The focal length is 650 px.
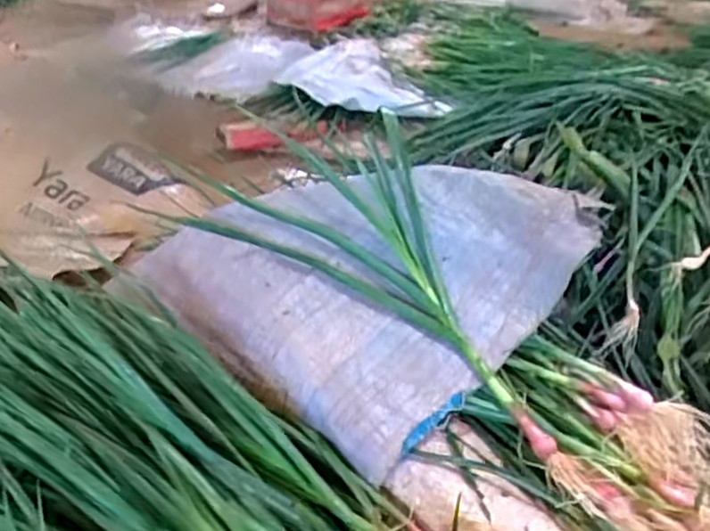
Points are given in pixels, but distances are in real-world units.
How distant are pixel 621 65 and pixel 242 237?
1.858 feet

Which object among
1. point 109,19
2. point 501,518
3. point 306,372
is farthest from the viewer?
point 109,19

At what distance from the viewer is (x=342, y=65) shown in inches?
62.52

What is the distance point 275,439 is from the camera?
50.0 centimetres

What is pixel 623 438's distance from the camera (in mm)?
557

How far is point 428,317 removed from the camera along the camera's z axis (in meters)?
0.578

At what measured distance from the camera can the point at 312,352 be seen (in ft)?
1.880

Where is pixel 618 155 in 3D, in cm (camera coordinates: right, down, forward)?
(30.8, -12.9, 76.1)

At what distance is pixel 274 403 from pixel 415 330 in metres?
0.138

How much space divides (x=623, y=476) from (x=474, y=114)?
504mm

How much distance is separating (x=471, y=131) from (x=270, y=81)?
864 mm

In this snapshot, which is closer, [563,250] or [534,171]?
[563,250]

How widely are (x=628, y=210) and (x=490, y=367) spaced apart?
293mm

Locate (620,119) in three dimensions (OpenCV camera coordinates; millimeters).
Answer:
(316, -174, 776)

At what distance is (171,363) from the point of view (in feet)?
1.766

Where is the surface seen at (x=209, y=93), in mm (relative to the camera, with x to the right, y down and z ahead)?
(-354, -416, 1582)

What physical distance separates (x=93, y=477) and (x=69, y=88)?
1.528 metres

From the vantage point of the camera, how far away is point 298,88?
1512mm

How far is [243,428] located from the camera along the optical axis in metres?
0.507

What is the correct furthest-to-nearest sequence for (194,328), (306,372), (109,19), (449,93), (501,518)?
(109,19), (449,93), (194,328), (306,372), (501,518)

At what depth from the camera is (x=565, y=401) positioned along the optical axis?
1.892ft

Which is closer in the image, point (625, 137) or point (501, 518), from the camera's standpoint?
point (501, 518)

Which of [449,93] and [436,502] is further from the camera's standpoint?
[449,93]
